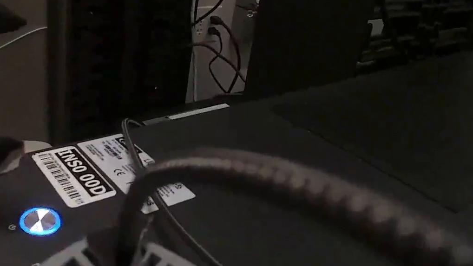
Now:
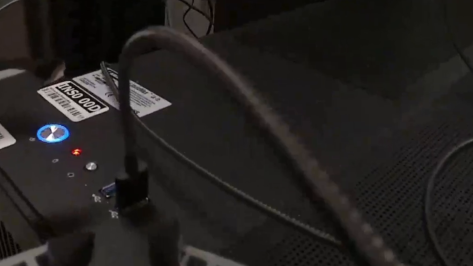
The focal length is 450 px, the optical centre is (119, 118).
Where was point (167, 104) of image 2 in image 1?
[191, 196]
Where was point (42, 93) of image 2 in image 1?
[37, 160]
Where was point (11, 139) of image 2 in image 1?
out of view
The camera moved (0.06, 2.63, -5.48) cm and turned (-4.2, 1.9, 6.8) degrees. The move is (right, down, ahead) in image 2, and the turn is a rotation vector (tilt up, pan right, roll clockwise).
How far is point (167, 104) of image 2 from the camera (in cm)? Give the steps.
In image 1: (191, 196)
Lens distortion: small
Corrected for the turn = (191, 196) rotated by (4.2, -1.9, -6.8) degrees = (182, 154)
Parallax in y = 154 - 104 = 50 px
Pixels from centre = 154 - 118 = 36 px
Depth = (focal length * move down - pixels from centre * move ahead) / parallax = (450 * 2.63 - 36 * (-5.48)) / 50 = (1183.5 - (-197.28)) / 50 = 1380.78 / 50 = 27.6 cm
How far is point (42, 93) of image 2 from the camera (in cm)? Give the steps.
In image 1: (37, 160)
Lens distortion: small
Corrected for the turn = (37, 160) rotated by (4.2, -1.9, -6.8) degrees = (26, 137)
Parallax in y = 137 - 93 = 44 px
Pixels from centre = 137 - 118 = 19 px
Depth = (focal length * move down - pixels from centre * move ahead) / parallax = (450 * 2.63 - 19 * (-5.48)) / 44 = (1183.5 - (-104.12)) / 44 = 1287.62 / 44 = 29.3 cm
